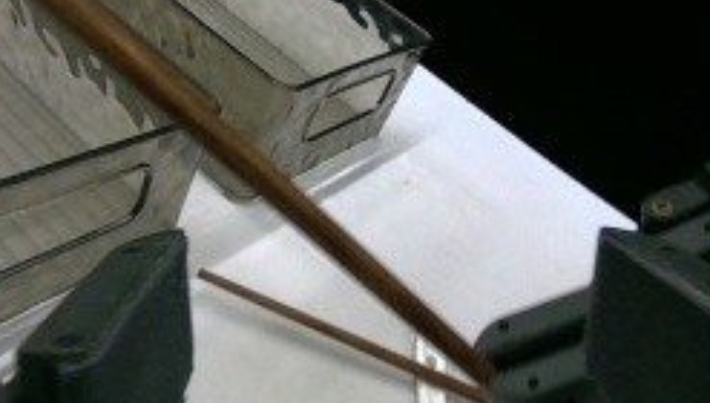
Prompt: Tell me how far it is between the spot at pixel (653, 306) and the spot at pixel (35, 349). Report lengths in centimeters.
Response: Approximately 7.9 cm.

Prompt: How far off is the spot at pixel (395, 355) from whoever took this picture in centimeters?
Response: Approximately 28.9 cm.

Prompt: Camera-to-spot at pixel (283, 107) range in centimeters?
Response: Approximately 29.3 cm.

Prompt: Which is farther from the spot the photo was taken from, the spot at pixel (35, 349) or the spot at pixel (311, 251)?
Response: The spot at pixel (311, 251).

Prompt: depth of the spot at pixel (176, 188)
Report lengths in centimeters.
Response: Approximately 26.3 cm.

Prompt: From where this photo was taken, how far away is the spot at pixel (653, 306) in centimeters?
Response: Approximately 8.8 cm.

